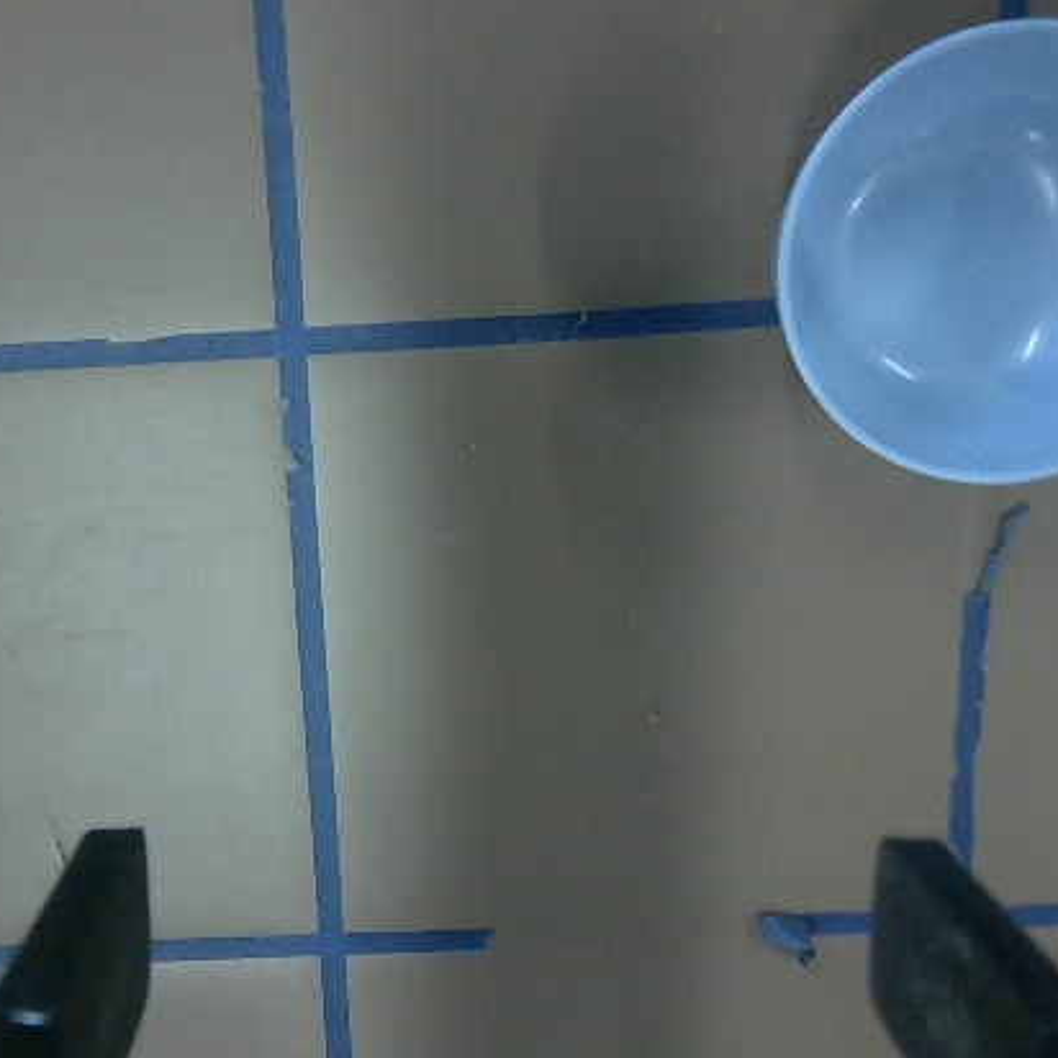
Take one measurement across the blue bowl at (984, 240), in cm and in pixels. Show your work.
Physical size ~ 13.4 cm
Opposite edges: (986, 26), (986, 481)
Size in pixels = 481 - 26 = 455 px
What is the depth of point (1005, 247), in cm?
39.7
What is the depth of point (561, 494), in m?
0.426
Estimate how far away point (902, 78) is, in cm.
35.1
